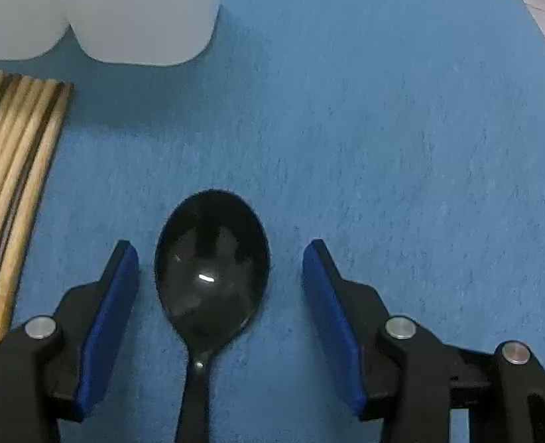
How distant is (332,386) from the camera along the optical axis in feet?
0.381

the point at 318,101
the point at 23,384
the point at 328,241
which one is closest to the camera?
the point at 23,384

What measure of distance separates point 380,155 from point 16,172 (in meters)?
0.141

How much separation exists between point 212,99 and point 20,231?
3.55 inches

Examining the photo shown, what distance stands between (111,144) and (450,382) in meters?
0.136

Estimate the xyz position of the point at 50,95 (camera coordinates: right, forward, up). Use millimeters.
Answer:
(-95, 150, 52)

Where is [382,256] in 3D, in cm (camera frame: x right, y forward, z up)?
(3.7, 13.4, -1.2)

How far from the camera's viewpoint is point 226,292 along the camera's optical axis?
0.378 ft

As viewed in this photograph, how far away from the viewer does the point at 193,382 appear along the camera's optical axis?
0.110 metres

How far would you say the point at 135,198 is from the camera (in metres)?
0.136

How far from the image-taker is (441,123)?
15.8 cm

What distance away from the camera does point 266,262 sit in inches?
4.90

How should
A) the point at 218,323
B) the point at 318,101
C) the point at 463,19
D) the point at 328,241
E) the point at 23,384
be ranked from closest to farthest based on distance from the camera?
the point at 23,384 → the point at 218,323 → the point at 328,241 → the point at 318,101 → the point at 463,19

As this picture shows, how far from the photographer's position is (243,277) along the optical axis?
0.118m

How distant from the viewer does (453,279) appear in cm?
13.1

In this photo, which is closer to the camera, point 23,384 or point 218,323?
point 23,384

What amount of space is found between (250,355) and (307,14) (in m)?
0.156

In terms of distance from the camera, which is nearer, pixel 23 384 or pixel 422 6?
pixel 23 384

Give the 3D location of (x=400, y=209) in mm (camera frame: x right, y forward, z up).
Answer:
(46, 141, 3)

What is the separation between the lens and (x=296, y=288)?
0.128 m

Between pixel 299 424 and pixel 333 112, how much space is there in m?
0.114

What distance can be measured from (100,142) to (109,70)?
0.039 metres
